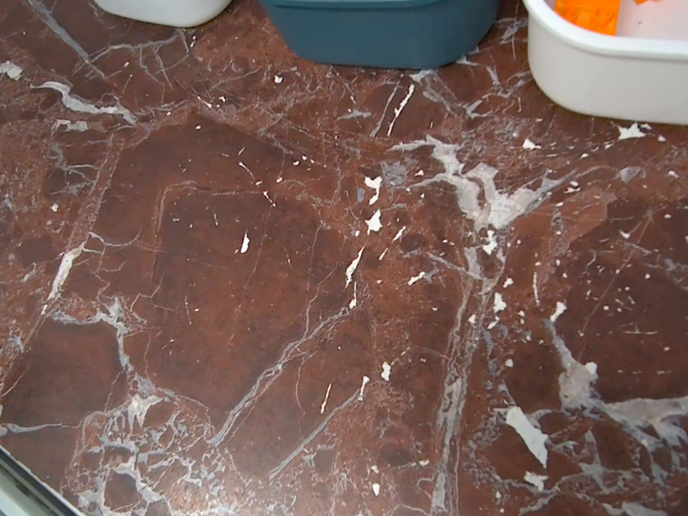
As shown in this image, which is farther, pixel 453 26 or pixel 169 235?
pixel 169 235

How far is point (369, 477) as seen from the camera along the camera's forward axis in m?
0.23

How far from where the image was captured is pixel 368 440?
23.6cm

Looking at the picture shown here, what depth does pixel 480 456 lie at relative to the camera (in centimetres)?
22.0

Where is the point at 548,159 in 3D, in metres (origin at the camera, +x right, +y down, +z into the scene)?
(0.112, -0.050, 0.260)

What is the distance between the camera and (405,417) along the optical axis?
0.23 meters

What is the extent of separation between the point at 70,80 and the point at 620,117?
0.40 meters

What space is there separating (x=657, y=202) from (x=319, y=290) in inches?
7.10

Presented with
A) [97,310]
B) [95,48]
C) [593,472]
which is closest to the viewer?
[593,472]

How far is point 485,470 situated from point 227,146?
0.25 metres

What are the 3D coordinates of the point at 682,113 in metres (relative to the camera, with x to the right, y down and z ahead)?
(0.162, -0.064, 0.231)

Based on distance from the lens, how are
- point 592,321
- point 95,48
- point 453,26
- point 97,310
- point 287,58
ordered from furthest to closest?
point 95,48 > point 287,58 > point 97,310 > point 453,26 > point 592,321

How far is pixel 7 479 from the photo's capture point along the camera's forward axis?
290 mm

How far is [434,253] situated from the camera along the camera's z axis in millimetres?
260

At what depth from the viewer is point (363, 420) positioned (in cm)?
24.0

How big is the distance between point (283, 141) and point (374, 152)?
6.4cm

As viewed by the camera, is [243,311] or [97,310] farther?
[97,310]

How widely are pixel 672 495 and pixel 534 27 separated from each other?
0.687ft

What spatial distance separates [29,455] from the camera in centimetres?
28.6

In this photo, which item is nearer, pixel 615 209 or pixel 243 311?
pixel 615 209

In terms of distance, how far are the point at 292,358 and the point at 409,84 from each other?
6.87 inches

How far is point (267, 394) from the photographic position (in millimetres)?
258

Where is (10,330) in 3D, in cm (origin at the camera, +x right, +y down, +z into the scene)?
(-23.6, 4.9, 32.2)
